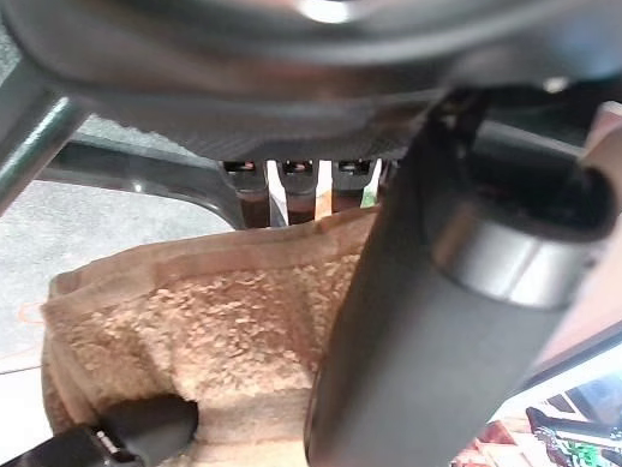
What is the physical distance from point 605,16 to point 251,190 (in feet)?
0.354

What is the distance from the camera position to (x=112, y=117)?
0.070 metres

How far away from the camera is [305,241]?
0.122 m

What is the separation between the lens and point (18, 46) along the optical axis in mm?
62

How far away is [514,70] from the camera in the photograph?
0.173 feet

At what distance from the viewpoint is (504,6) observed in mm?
46

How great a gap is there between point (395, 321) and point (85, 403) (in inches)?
5.05

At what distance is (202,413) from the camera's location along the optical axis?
0.438 ft

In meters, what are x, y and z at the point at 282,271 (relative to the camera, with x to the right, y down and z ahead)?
(-0.009, 0.013, 0.120)

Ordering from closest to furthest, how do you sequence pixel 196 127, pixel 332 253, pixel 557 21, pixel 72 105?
1. pixel 557 21
2. pixel 196 127
3. pixel 332 253
4. pixel 72 105

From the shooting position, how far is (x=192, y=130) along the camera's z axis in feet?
0.231

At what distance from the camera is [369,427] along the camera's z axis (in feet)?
0.275

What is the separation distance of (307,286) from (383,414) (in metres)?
0.048

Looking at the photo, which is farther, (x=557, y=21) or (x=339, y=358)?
(x=339, y=358)

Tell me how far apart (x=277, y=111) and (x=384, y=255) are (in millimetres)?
34

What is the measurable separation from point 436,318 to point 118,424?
0.416ft

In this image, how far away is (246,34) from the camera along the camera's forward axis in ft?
0.169

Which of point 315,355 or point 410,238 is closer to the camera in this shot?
point 410,238

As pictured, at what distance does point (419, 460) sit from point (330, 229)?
2.96 inches

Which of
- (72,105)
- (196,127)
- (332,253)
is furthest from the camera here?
(72,105)

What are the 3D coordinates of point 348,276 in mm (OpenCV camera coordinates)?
(12, 14, 116)

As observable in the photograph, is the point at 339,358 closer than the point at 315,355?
Yes

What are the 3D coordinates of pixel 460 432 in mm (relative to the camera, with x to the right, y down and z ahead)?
(34, 45, 78)
